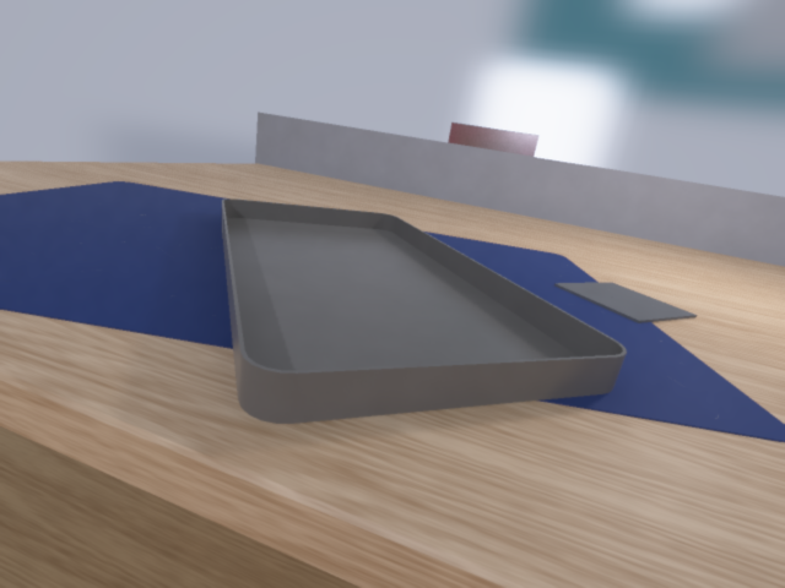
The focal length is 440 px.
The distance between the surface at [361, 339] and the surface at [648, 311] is 30 cm.
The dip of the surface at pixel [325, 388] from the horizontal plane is 90 deg.
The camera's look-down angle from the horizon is 19 deg.
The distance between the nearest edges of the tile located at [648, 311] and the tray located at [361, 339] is 11 cm.
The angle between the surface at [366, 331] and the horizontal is 0 deg.
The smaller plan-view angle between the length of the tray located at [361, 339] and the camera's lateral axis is 69 deg.
